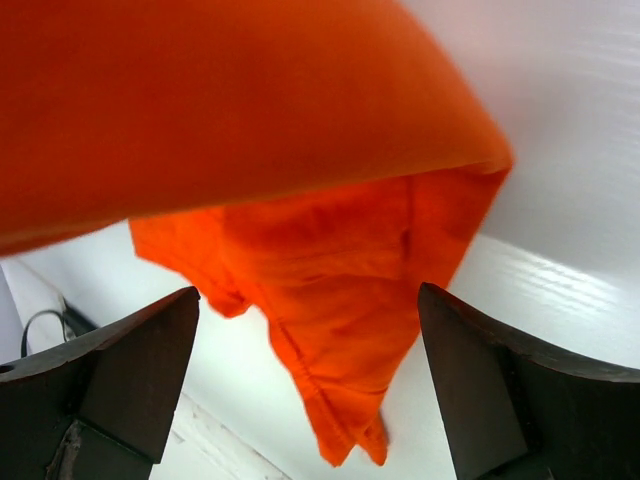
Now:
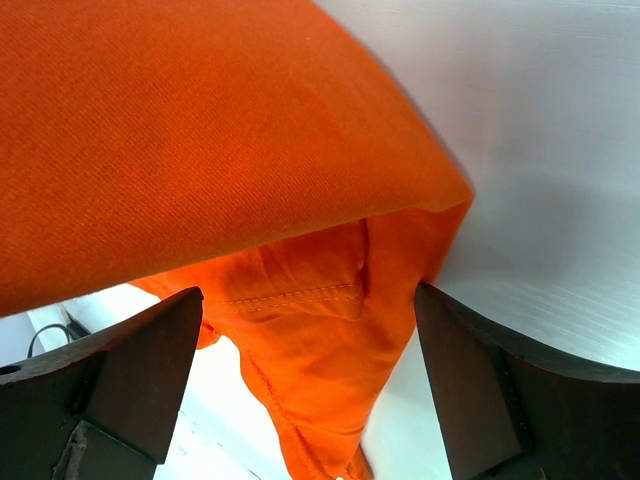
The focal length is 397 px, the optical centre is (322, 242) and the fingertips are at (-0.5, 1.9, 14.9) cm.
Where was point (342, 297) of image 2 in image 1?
[388, 256]
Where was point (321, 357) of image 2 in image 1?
[358, 317]
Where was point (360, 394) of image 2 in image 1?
[391, 353]
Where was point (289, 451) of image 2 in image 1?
[314, 414]
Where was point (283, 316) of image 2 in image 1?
[327, 276]
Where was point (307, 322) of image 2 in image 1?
[347, 284]
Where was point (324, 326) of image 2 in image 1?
[363, 287]
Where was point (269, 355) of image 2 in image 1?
[303, 318]
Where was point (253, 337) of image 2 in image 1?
[291, 300]
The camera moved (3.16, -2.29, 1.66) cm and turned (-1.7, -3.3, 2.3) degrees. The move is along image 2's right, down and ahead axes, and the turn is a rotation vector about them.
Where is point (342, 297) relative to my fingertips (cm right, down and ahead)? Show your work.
Match in image 1: (388, 256)
Lens distortion: small
Corrected for the turn = (388, 256) rotated by (1.7, 3.3, -2.3) degrees = (412, 241)
Shift in x = 412 - 342 = 70 px
Pixels from centre = 412 - 322 = 90 px
Depth = (focal length × move right - pixels from centre × move ahead) / shift = (397 × 3.16 - 90 × 1.66) / 70 = (1254.52 - 149.4) / 70 = 1105.12 / 70 = 15.8 cm
Right of the camera = (x - centre x) × depth / focal length = (342 - 322) × 15.8 / 397 = 0.8 cm
Down from the camera = (y - centre y) × depth / focal length = (297 - 242) × 15.8 / 397 = 2.2 cm
From the fingertips = (right, down, depth) - fingertips = (0.8, 2.2, 15.8) - (-0.5, 1.9, 14.9) = (1.3, 0.3, 0.9) cm
Between the fingers? yes
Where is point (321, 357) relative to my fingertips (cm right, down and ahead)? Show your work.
Match in image 1: (358, 317)
Lens distortion: small
Corrected for the turn = (358, 317) rotated by (1.7, 3.3, -2.3) degrees = (384, 303)
Shift in x = 384 - 321 = 63 px
Pixels from centre = 384 - 322 = 62 px
Depth = (focal length × move right - pixels from centre × move ahead) / shift = (397 × 3.16 - 62 × 1.66) / 63 = (1254.52 - 102.92) / 63 = 1151.6 / 63 = 18.3 cm
Right of the camera = (x - centre x) × depth / focal length = (321 - 322) × 18.3 / 397 = 0.0 cm
Down from the camera = (y - centre y) × depth / focal length = (357 - 242) × 18.3 / 397 = 5.3 cm
From the fingertips = (right, down, depth) - fingertips = (0.0, 5.3, 18.3) - (-0.5, 1.9, 14.9) = (0.5, 3.4, 3.4) cm
Between the fingers? no
